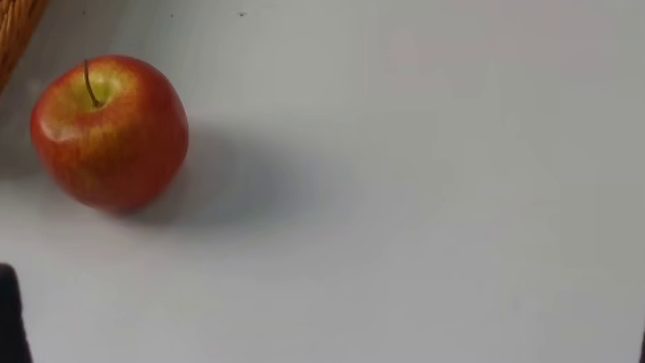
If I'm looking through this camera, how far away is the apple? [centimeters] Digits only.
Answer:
41.3
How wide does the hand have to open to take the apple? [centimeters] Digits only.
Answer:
7.7
